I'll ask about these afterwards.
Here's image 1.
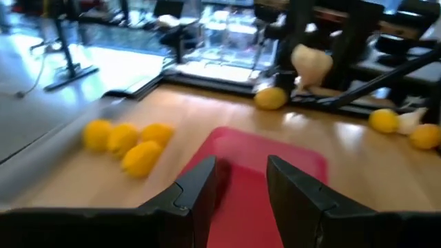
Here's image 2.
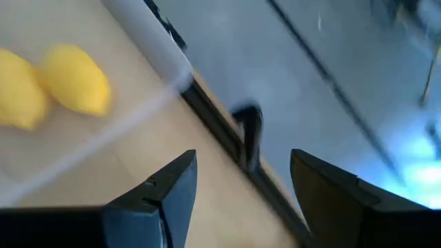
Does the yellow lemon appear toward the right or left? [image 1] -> left
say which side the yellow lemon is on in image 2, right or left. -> left
